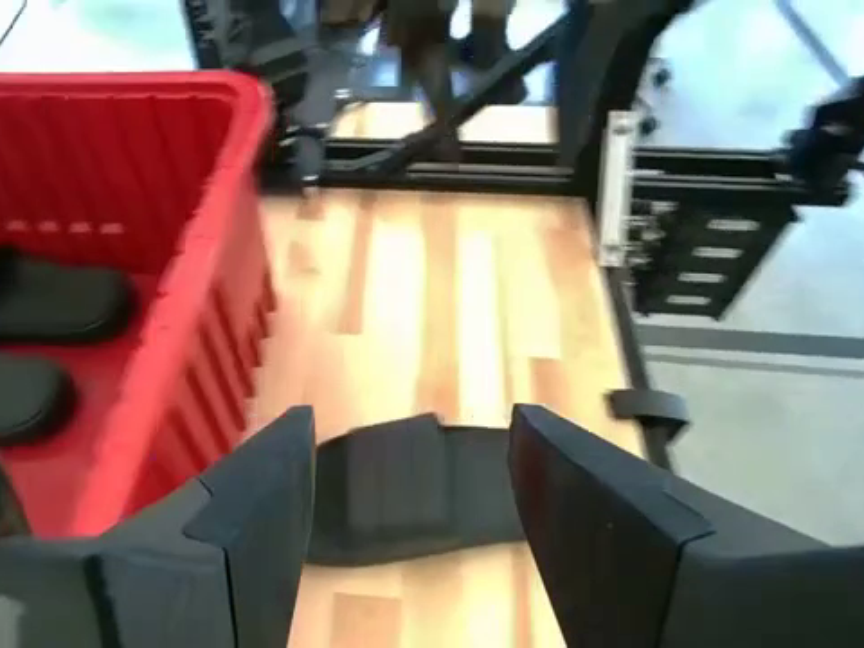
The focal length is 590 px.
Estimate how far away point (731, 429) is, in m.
1.44
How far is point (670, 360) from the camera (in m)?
1.58
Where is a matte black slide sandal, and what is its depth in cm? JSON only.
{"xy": [413, 483], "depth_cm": 38.3}
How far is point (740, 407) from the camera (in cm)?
148.1
